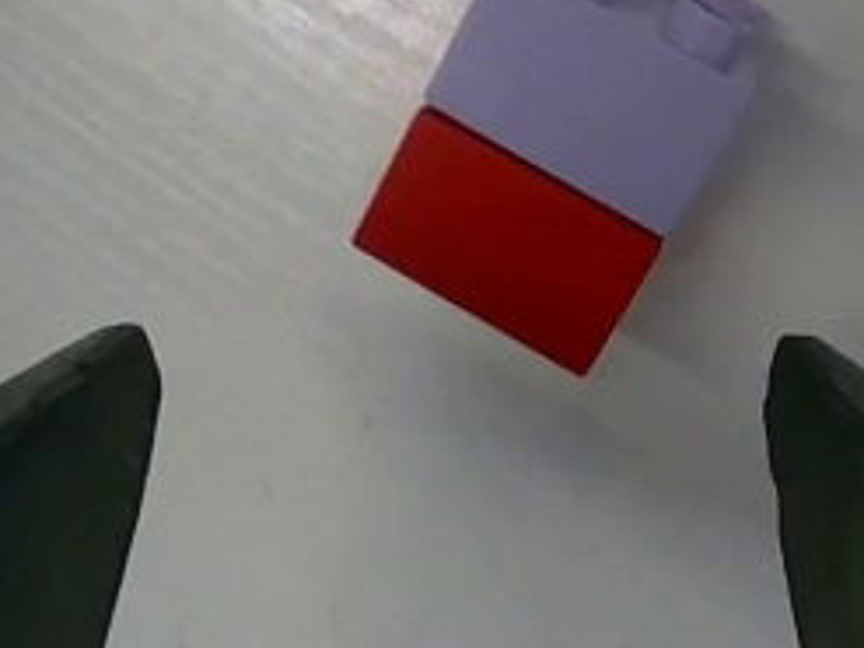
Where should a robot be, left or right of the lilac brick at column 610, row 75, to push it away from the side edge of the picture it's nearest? right
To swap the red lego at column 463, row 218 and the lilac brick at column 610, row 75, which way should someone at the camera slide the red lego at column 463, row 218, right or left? right
